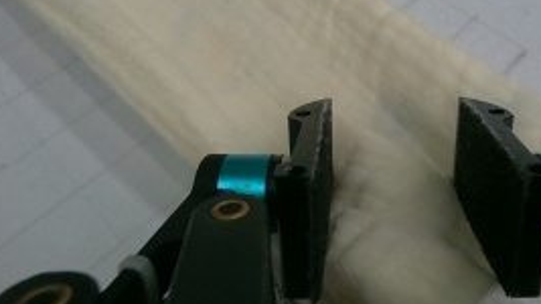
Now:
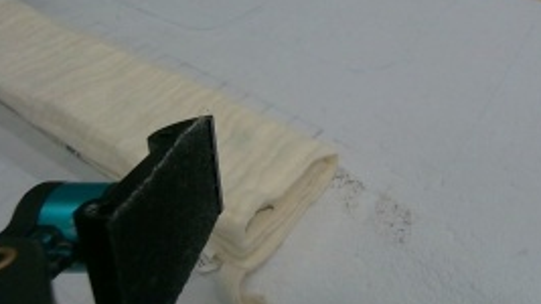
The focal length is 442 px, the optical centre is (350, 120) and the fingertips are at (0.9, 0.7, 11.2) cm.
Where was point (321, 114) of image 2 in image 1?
[520, 18]
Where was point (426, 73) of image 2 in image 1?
out of view
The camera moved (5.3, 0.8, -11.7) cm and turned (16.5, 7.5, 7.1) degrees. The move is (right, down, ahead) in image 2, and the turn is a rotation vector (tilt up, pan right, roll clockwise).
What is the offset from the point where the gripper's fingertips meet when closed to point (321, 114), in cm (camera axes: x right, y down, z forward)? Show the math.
In image 1: (520, 18)
Lens distortion: small
Corrected for the turn = (520, 18) rotated by (-16.5, -7.5, -7.1) degrees = (447, 133)
Parallax in x = 447 - 321 = 126 px
Pixels from centre = 447 - 350 = 97 px
Depth = (focal length * move right - pixels from centre * move ahead) / parallax = (442 * 5.3 - 97 * (-11.7)) / 126 = (2342.6 - (-1134.9)) / 126 = 3477.5 / 126 = 27.6 cm
Right of the camera = (x - centre x) * depth / focal length = (321 - 350) * 27.6 / 442 = -1.8 cm
Down from the camera = (y - centre y) * depth / focal length = (114 - 120) * 27.6 / 442 = -0.4 cm
Offset = (right, down, depth) - fingertips = (-1.8, -0.4, 27.6) - (0.9, 0.7, 11.2) = (-2.7, -1.1, 16.4) cm
If I closed now, would that point be between the fingertips? no
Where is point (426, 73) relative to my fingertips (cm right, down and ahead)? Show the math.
In image 1: out of view, so can't triangulate
Depth by eye: about 31.2 cm
Right of the camera = (x - centre x) * depth / focal length = (426 - 350) * 31.2 / 442 = 5.4 cm
Down from the camera = (y - centre y) * depth / focal length = (73 - 120) * 31.2 / 442 = -3.3 cm
Offset = (right, down, depth) - fingertips = (5.4, -3.3, 31.2) - (0.9, 0.7, 11.2) = (4.5, -4.0, 20.0) cm
If I closed now, would that point be between the fingertips? no
